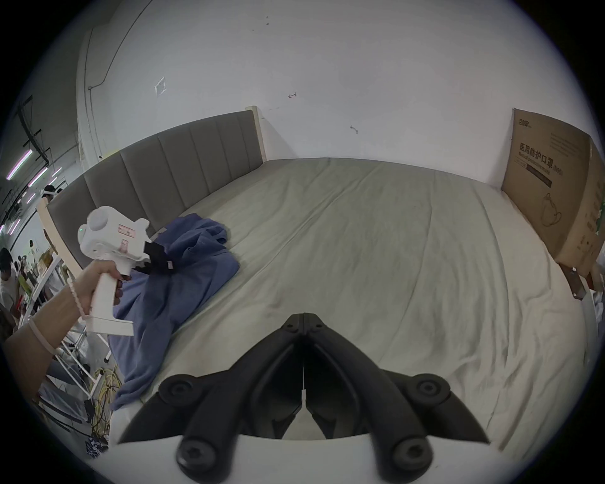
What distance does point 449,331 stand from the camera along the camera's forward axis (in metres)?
0.182

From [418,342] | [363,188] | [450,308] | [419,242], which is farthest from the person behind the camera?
[363,188]

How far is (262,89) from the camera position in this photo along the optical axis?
31.31 inches

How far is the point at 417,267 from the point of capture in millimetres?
284

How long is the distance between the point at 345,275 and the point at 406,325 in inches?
5.14

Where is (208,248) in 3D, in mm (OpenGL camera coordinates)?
(-210, -14, -366)

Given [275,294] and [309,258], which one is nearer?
[275,294]

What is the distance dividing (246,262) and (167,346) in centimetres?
22.6

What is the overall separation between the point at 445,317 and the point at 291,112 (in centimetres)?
111.2

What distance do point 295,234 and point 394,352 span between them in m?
0.306

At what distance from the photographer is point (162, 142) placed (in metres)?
0.470

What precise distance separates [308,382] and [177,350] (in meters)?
0.257

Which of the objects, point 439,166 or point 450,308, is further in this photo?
point 439,166

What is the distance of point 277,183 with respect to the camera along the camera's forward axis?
685 millimetres

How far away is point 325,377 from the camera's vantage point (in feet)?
0.222

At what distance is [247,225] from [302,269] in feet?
0.736

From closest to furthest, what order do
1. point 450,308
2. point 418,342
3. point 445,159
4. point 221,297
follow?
point 418,342, point 450,308, point 221,297, point 445,159

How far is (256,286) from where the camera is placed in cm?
30.2

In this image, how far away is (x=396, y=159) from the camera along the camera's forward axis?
2.616 ft

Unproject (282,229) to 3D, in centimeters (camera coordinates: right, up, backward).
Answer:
(-4.7, 3.0, -42.6)

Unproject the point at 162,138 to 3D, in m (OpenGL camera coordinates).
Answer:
(-0.531, 0.396, -0.466)

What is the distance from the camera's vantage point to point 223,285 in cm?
31.0

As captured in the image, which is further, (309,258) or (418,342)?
(309,258)
